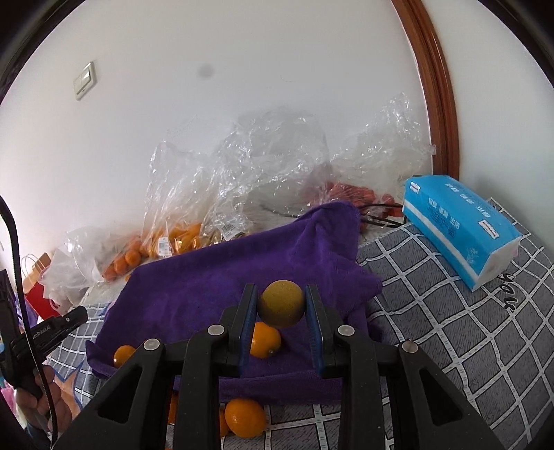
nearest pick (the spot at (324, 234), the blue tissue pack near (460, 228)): The blue tissue pack near (460, 228).
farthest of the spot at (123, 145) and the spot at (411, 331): The spot at (123, 145).
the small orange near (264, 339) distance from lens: 16.5 cm.
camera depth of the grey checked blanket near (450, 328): 12.7 cm.
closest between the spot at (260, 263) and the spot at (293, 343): The spot at (293, 343).
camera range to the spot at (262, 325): 17.5 cm.
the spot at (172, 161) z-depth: 32.8 cm.
